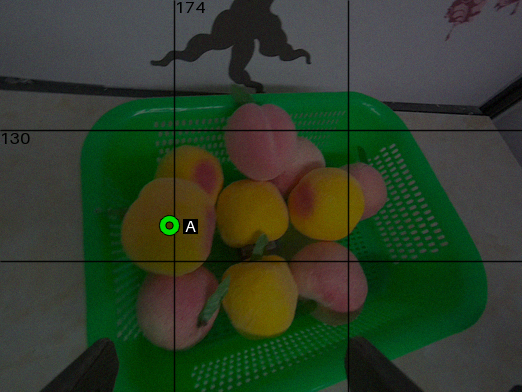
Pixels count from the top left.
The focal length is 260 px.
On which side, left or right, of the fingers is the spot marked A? left
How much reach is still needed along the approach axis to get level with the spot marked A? approximately 96 mm
